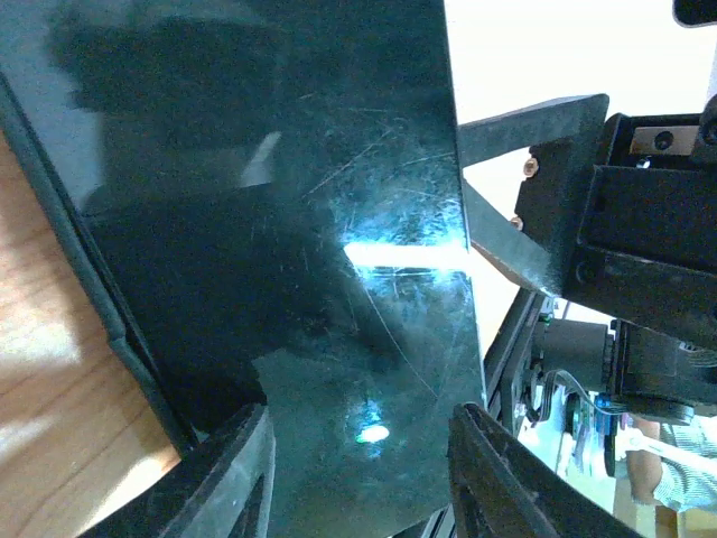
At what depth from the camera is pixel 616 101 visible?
56.5 cm

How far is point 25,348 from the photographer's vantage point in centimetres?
7.3

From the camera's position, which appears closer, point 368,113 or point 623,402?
point 368,113

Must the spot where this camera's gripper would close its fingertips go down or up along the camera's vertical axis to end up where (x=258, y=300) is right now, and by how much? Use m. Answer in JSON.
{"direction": "up", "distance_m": 0.029}

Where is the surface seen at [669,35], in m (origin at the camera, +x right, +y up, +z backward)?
(0.377, 0.281, -0.520)

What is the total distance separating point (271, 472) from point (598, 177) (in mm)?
135

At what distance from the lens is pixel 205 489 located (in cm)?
6.0

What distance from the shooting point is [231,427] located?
79mm

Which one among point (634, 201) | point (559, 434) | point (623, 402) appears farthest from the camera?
point (559, 434)

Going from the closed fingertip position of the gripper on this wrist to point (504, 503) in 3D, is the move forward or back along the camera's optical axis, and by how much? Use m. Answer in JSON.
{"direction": "back", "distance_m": 0.034}

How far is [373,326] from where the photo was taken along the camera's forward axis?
9.6 cm

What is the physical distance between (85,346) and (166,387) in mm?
16

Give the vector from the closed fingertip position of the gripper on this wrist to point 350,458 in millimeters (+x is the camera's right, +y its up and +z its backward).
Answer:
(-3, -10, -10)

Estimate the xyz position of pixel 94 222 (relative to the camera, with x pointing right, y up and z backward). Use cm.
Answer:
(-4.4, 0.8, -7.3)

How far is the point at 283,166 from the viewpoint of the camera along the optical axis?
79mm

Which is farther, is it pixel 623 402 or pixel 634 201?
pixel 623 402

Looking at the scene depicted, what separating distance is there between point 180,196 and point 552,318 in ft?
1.360

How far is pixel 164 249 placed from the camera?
77 millimetres

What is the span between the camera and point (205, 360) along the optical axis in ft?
0.277

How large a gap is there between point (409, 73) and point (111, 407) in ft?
0.286

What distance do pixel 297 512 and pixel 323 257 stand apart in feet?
0.210

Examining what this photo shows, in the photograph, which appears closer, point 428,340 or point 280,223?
point 280,223

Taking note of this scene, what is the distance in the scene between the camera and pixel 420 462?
0.115 meters

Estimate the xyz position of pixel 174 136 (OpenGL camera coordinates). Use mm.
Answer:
(-30, 22, -72)

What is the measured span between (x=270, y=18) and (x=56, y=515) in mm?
95

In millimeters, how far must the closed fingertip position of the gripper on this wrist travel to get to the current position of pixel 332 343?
21

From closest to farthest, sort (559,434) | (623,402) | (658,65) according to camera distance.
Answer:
1. (623,402)
2. (658,65)
3. (559,434)
